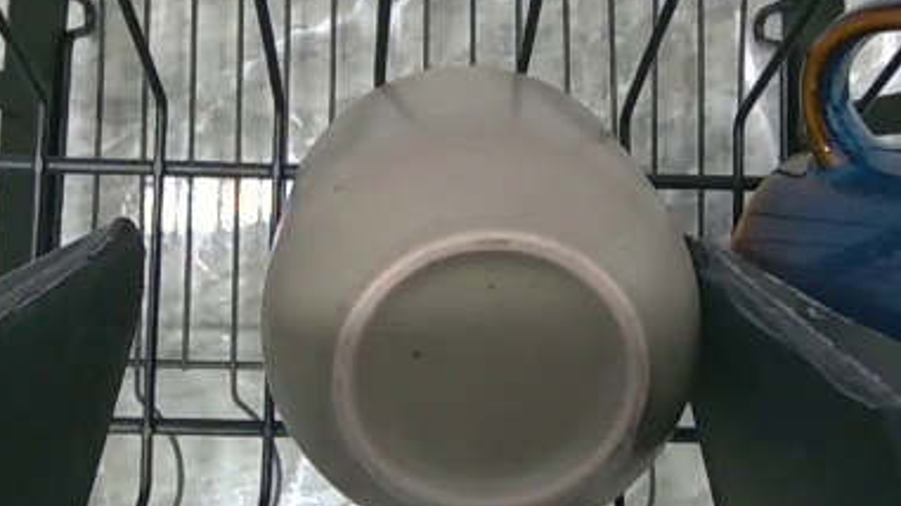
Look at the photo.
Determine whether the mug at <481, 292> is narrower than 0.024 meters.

No

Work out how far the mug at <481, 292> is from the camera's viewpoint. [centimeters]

10.9 centimeters

